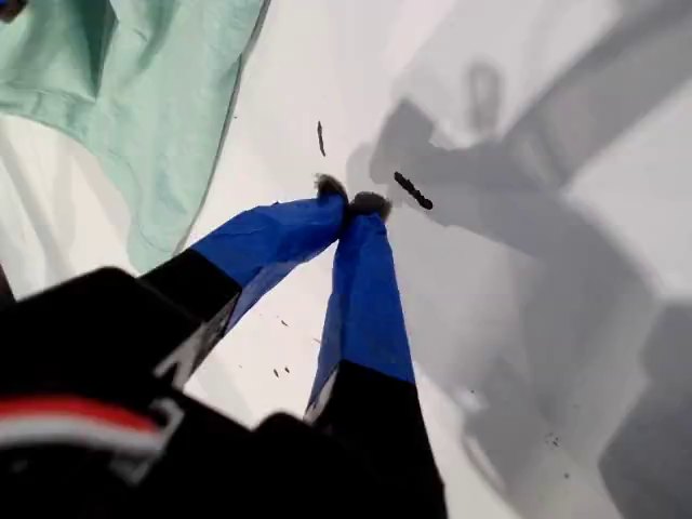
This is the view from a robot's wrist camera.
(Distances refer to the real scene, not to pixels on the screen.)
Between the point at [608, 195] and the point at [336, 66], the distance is 9.1 cm.
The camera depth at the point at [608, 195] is 12.9 cm.
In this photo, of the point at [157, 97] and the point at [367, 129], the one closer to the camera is the point at [367, 129].
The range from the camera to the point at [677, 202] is 12.0 cm.
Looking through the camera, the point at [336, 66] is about 17.2 cm away.
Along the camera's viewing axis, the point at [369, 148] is 17.4 cm out.
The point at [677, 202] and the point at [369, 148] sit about 8.9 cm from each other.
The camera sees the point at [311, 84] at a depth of 18.2 cm.
